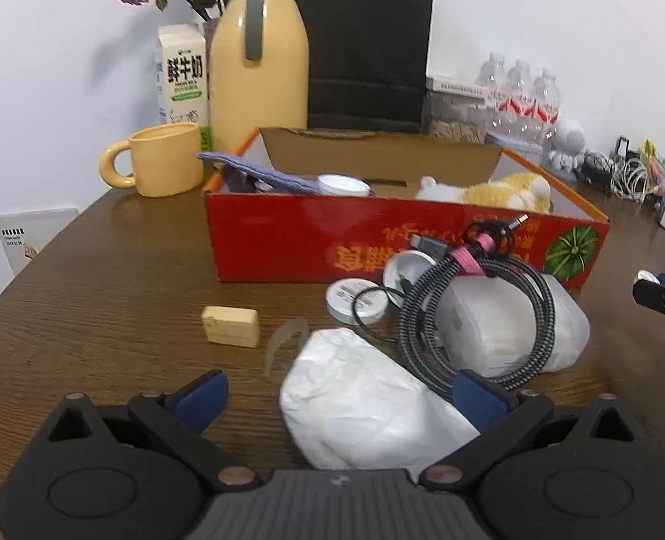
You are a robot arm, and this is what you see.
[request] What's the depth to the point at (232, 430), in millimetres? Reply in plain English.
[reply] In this image, the depth of the point at (232, 430) is roughly 157 mm.
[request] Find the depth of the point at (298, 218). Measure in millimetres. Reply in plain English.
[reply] Along the camera's viewing axis, the point at (298, 218) is 225 mm out.
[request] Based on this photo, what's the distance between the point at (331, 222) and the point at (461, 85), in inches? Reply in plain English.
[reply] The real-world distance between the point at (331, 222) and the point at (461, 85) is approximately 16.5 in.
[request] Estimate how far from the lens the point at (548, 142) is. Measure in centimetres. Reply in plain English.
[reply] From the viewpoint of this photo, the point at (548, 142) is 62.1 cm away.
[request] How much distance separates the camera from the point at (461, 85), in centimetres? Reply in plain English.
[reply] The point at (461, 85) sits 48.2 cm from the camera.
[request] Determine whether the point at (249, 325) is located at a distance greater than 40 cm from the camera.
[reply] no
